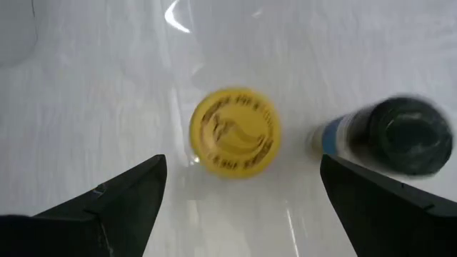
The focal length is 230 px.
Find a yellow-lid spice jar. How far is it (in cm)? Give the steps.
Pixel: (235, 132)
Edges: (189, 132), (280, 132)
Apparent size = 280 - 189 = 91 px
Physical size ≈ 4.7 cm
Distance from the camera = focal length × physical size / apparent size = 230 × 4.7 / 91 = 11.9 cm
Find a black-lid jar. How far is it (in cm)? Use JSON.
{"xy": [406, 138], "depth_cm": 12.0}
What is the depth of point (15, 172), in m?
0.232
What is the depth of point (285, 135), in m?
0.228
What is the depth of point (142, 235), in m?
0.082
